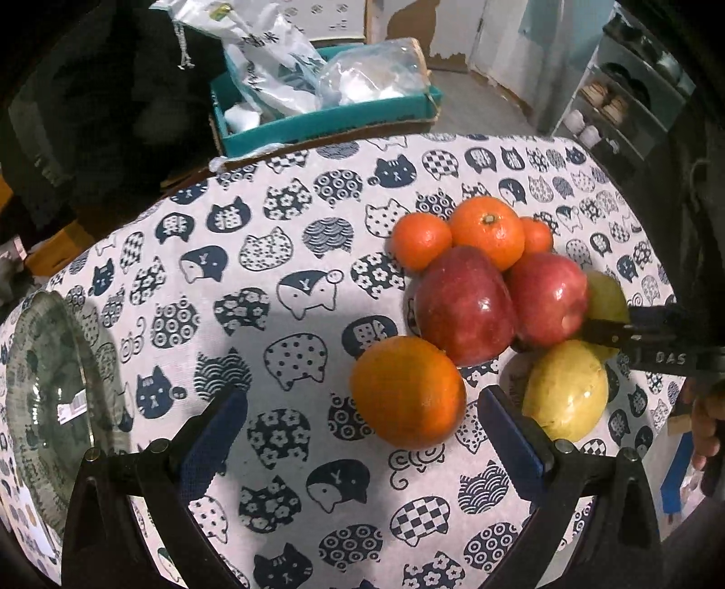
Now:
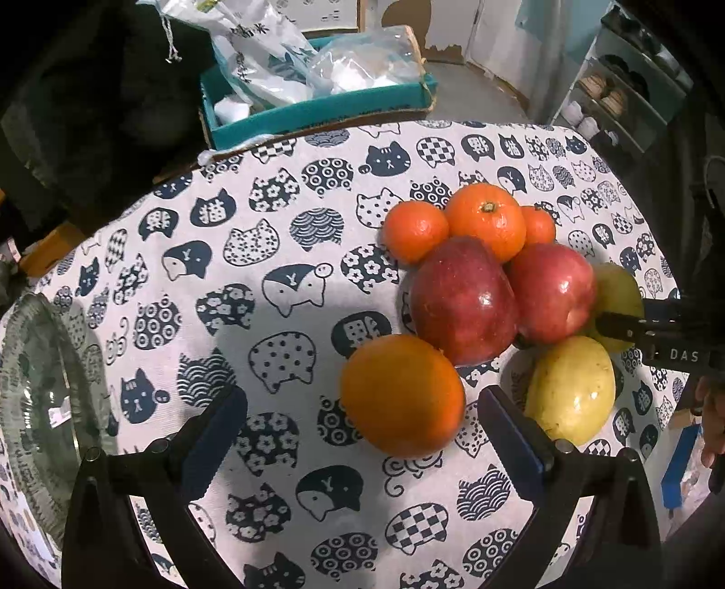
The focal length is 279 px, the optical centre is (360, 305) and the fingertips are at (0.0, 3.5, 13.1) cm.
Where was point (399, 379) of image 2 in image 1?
[404, 378]
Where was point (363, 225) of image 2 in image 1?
[372, 234]
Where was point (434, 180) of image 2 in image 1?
[439, 192]
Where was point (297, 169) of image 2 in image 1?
[309, 180]
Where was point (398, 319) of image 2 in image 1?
[404, 323]
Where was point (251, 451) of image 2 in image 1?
[265, 445]
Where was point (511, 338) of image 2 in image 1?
[509, 341]
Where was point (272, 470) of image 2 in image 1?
[284, 464]
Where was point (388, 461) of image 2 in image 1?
[394, 455]
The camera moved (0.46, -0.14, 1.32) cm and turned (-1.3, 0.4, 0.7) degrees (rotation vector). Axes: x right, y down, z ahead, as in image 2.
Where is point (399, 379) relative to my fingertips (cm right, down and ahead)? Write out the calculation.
Match in image 1: (404, 378)
Lens distortion: small
Without the rotation = (404, 378) rotated by (1.3, -0.4, -0.7) degrees = (403, 371)
Disparity in y = 371 - 379 = -8 px, too small to triangulate
Estimated depth ≈ 11.0 cm
Right of the camera = (x - centre x) * depth / focal length = (399 - 360) * 11.0 / 279 = 1.5 cm
Down from the camera = (y - centre y) * depth / focal length = (379 - 305) * 11.0 / 279 = 2.9 cm
Offset = (right, down, depth) - fingertips = (1.5, 2.9, 11.0) - (0.0, 3.5, 13.1) = (1.5, -0.6, -2.1) cm
Between the fingers? maybe
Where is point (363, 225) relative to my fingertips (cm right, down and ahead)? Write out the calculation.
Match in image 1: (372, 234)
Lens distortion: small
Without the rotation = (372, 234) rotated by (1.3, -0.4, -0.7) degrees = (369, 227)
Disparity in x = 369 - 363 = 6 px, too small to triangulate
Estimated depth ≈ 20.4 cm
Right of the camera ≈ 0.2 cm
Down from the camera ≈ -6.1 cm
Offset = (right, down, depth) - fingertips = (0.2, -6.1, 20.4) - (0.0, 3.5, 13.1) = (0.2, -9.6, 7.3) cm
Between the fingers? no
